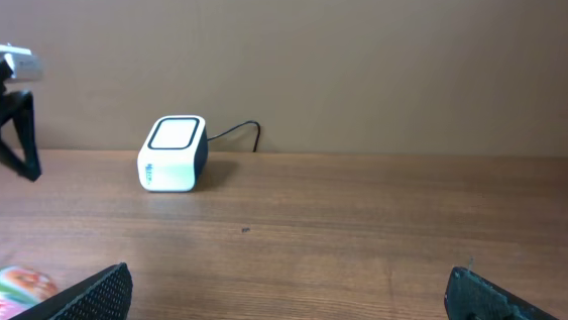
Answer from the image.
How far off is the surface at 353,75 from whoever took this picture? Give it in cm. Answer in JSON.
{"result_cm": 56.5}
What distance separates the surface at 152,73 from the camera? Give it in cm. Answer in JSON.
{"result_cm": 60.7}
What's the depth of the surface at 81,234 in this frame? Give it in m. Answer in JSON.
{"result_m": 0.422}
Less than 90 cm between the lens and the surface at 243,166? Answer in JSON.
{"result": true}
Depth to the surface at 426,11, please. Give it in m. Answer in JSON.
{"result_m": 0.508}
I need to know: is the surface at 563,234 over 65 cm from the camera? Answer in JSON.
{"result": false}
